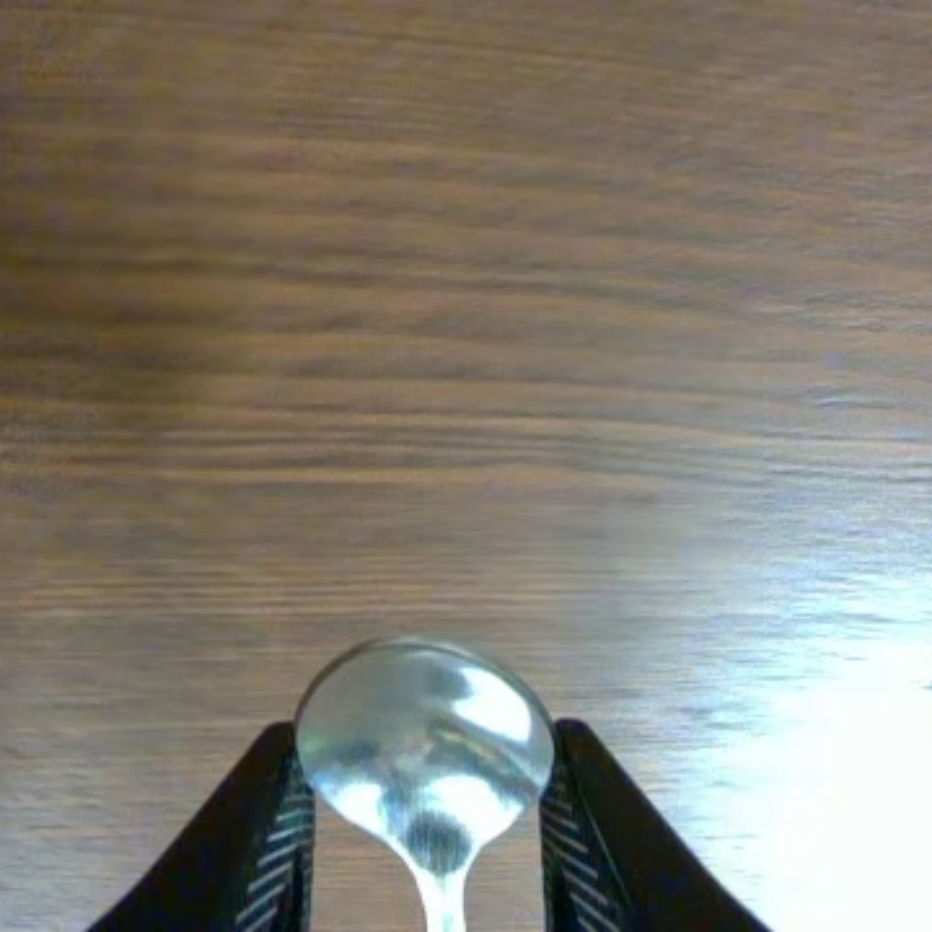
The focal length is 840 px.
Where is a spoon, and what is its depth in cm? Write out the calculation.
Pixel: (423, 728)
Edges: (349, 652), (498, 831)
Size in the image = √((498 - 349)² + (831 - 652)²) = 233 px
True size ≈ 2.5 cm
Distance = focal length × true size / size in the image = 840 × 2.5 / 233 = 9.0 cm
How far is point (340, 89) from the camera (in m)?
0.12
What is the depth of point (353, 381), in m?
0.13
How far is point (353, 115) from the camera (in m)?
0.12
